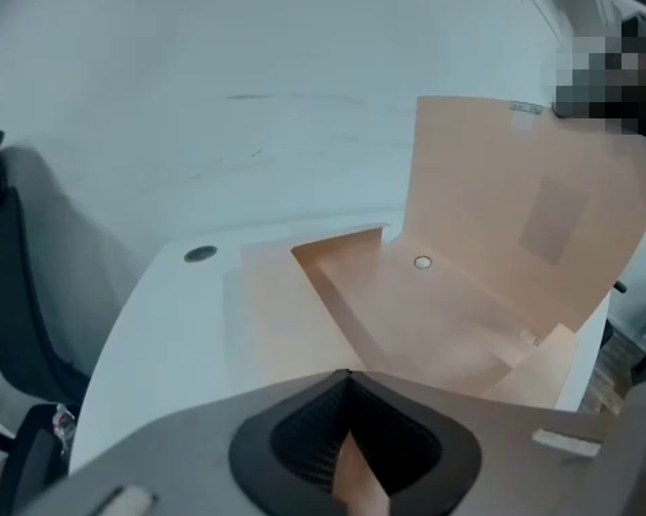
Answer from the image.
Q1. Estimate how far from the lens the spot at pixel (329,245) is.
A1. 29.6 cm.

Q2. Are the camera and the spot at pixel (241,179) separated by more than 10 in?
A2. Yep.

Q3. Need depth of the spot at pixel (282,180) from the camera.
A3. 49.7 cm.

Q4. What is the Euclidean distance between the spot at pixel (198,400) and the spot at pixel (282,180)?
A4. 47.1 cm.

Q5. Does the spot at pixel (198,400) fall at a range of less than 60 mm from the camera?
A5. Nope.

